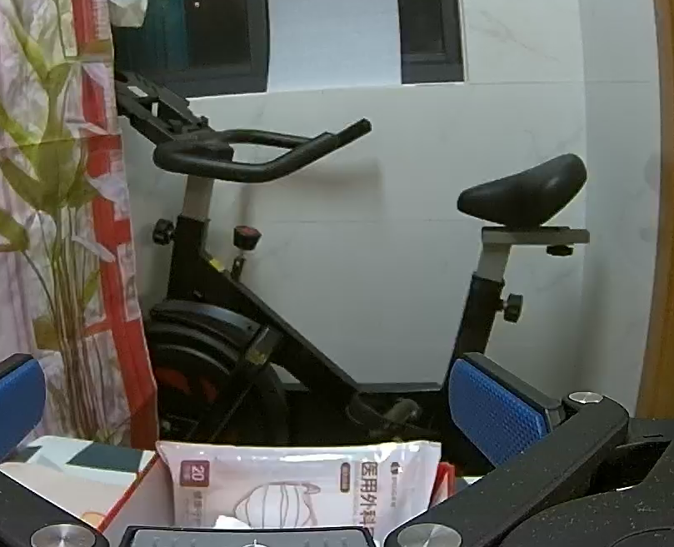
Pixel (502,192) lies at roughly 1.03 metres from the camera.
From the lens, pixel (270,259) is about 1.46 metres away.
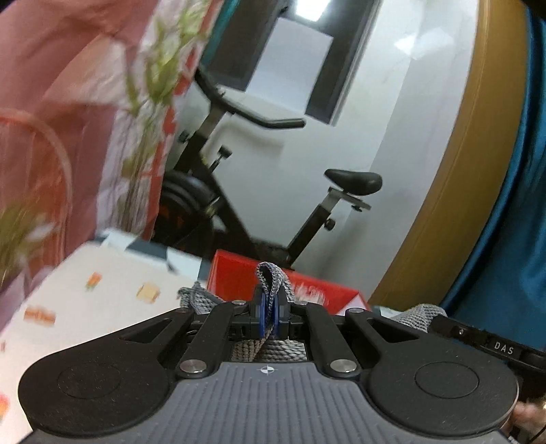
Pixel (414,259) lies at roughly 0.76 metres from the camera.
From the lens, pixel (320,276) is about 1.43 metres away.
